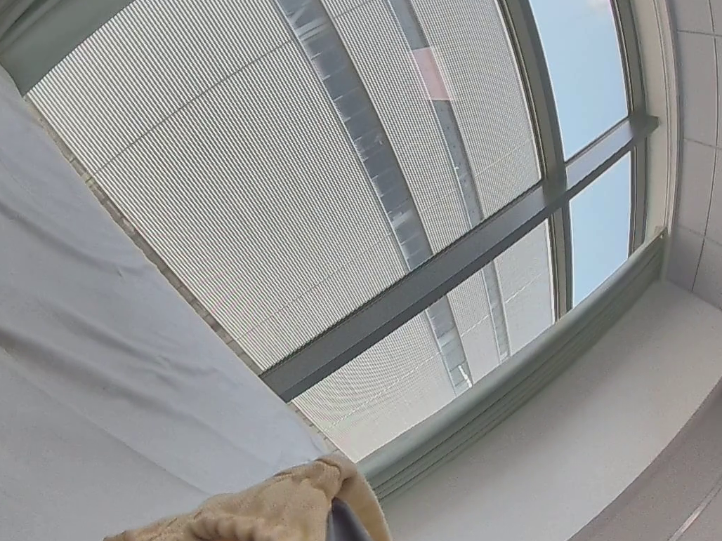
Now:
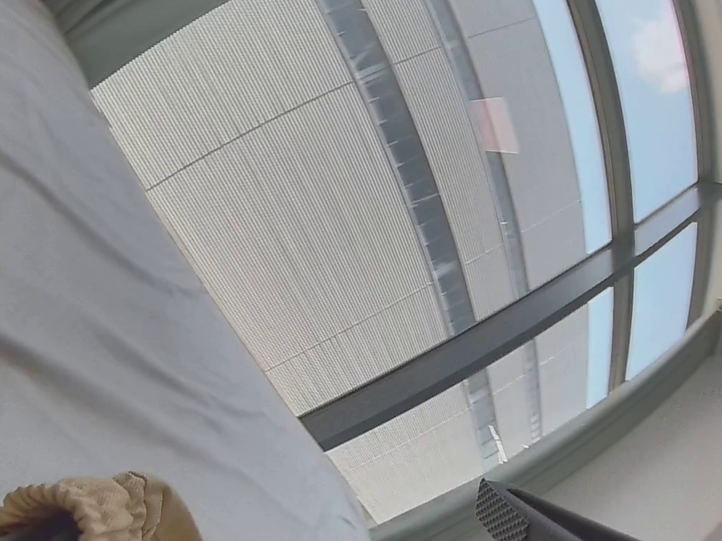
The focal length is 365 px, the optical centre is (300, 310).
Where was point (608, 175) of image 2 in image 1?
[532, 117]
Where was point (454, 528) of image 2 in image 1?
[427, 457]
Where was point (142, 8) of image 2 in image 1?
[60, 14]
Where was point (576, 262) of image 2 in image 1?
[513, 198]
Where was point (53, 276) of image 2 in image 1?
[15, 272]
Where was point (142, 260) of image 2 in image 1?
[88, 248]
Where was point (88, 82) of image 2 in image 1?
[21, 89]
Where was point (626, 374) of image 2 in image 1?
[572, 302]
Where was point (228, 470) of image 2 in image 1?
[184, 416]
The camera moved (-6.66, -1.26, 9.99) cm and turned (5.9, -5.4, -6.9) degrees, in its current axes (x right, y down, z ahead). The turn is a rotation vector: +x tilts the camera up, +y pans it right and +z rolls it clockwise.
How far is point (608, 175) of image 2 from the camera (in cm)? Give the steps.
In image 1: (532, 117)
Lens distortion: too large to triangulate
Depth by eye ≈ 123.2 cm
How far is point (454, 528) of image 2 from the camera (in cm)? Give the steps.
In image 1: (427, 457)
Lens distortion: too large to triangulate
Depth by eye ≈ 159.1 cm
